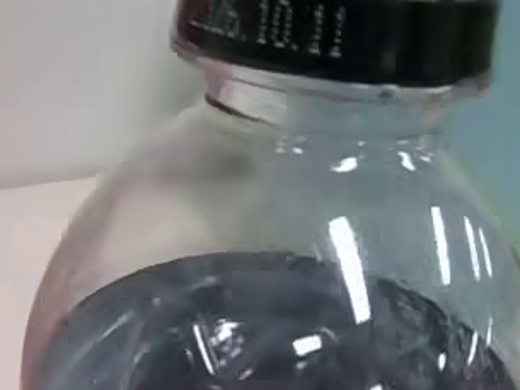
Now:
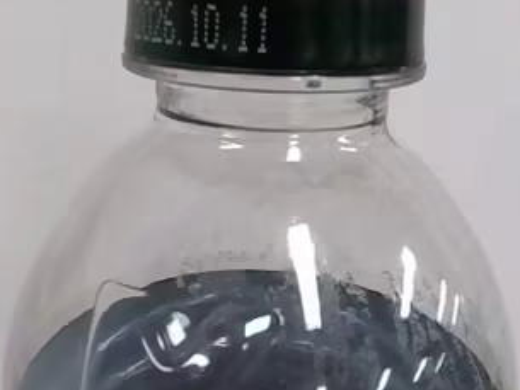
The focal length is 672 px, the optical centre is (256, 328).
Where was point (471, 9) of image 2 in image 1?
out of view
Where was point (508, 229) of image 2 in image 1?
out of view
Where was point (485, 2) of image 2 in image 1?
out of view
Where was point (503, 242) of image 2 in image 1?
out of view
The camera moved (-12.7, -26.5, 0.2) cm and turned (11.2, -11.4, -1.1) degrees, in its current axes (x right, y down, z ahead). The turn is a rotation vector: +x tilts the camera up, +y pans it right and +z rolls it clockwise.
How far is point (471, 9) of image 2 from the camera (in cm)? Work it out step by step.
In image 1: out of view, so can't triangulate
Estimated depth ≈ 22.2 cm
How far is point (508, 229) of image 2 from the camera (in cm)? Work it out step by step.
In image 1: out of view, so can't triangulate
Estimated depth ≈ 26.9 cm
